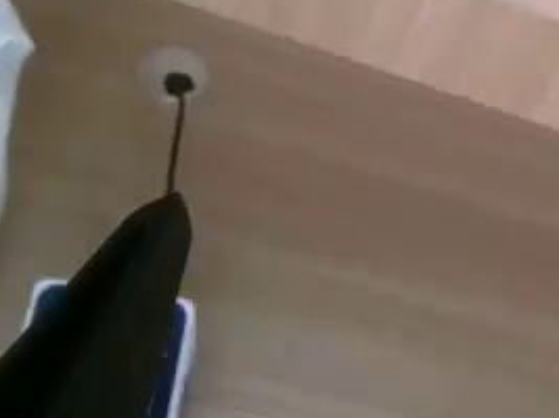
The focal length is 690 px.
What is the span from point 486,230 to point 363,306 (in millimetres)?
129

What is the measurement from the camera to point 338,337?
48.1 centimetres

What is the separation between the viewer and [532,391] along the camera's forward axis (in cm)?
48.1

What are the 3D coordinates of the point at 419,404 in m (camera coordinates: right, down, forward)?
(0.098, 0.137, 0.465)

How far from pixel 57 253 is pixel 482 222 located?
31.6 centimetres

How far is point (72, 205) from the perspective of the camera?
50.0 cm

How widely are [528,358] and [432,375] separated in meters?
0.081

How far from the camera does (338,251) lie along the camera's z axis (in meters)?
0.512

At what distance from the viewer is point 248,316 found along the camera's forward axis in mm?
479

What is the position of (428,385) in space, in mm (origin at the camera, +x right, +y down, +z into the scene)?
(106, 126, 473)

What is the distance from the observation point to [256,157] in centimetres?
53.8

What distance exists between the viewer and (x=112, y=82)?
552 mm

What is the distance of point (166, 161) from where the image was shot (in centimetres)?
52.7

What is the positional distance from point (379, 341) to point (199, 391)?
12.8 cm

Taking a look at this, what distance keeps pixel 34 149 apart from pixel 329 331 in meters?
0.242

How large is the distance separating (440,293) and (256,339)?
0.144 metres

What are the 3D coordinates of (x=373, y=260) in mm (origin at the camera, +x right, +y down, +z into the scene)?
(72, 39, 514)

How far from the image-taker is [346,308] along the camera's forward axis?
0.492 meters
